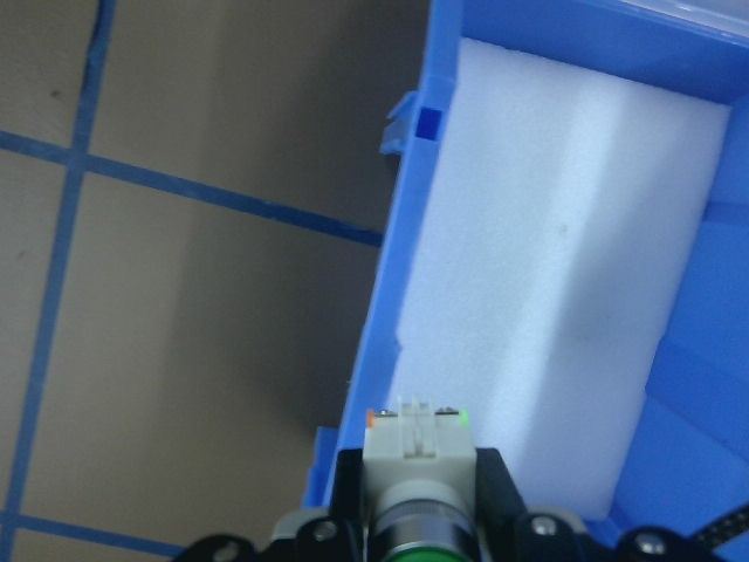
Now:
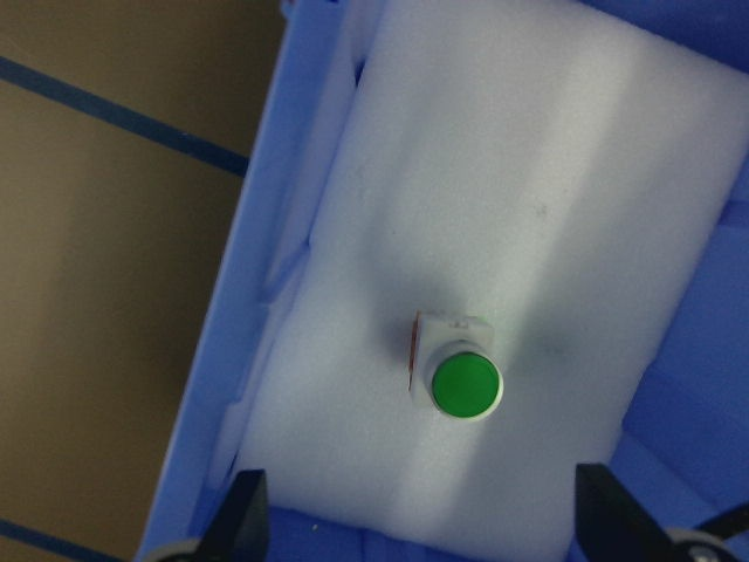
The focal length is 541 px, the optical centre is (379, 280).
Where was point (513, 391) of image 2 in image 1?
[556, 376]
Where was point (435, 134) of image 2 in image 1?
[473, 180]
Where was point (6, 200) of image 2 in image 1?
[130, 276]
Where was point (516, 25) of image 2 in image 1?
[528, 87]
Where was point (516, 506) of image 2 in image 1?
[567, 467]
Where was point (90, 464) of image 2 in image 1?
[217, 481]
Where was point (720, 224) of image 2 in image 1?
[703, 221]
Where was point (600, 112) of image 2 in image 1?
[601, 147]
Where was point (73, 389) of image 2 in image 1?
[198, 422]
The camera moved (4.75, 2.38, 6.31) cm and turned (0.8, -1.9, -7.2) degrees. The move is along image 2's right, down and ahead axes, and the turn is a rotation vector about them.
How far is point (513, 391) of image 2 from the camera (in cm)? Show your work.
Same point in image 1: (556, 376)
Lens distortion: small
Without the rotation = (556, 376) rotated by (-0.8, 1.9, 7.2) degrees = (562, 408)
Shift in x = 562 - 513 = 49 px
Pixels from centre = 562 - 379 = 183 px
Depth = (focal length * move right - pixels from centre * move ahead) / shift = (541 * 4.75 - 183 * 6.31) / 49 = (2569.75 - 1154.73) / 49 = 1415.02 / 49 = 28.9 cm
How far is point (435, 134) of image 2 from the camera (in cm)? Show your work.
Same point in image 1: (473, 180)
Lens distortion: small
Without the rotation = (473, 180) rotated by (-0.8, 1.9, 7.2) degrees = (503, 201)
Shift in x = 503 - 435 = 68 px
Pixels from centre = 503 - 379 = 124 px
Depth = (focal length * move right - pixels from centre * move ahead) / shift = (541 * 4.75 - 124 * 6.31) / 68 = (2569.75 - 782.44) / 68 = 1787.31 / 68 = 26.3 cm
